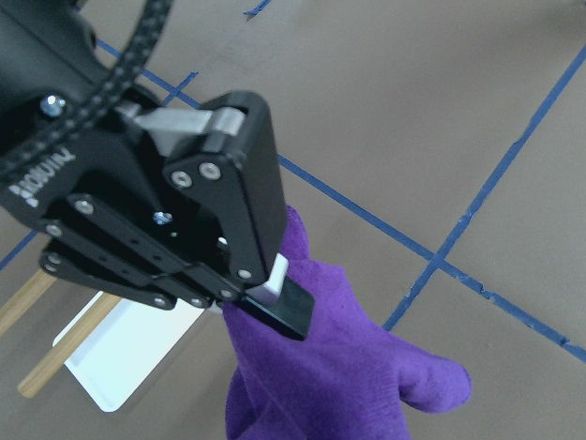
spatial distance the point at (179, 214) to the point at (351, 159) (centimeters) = 36.7
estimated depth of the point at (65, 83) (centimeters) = 11.9
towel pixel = (338, 379)
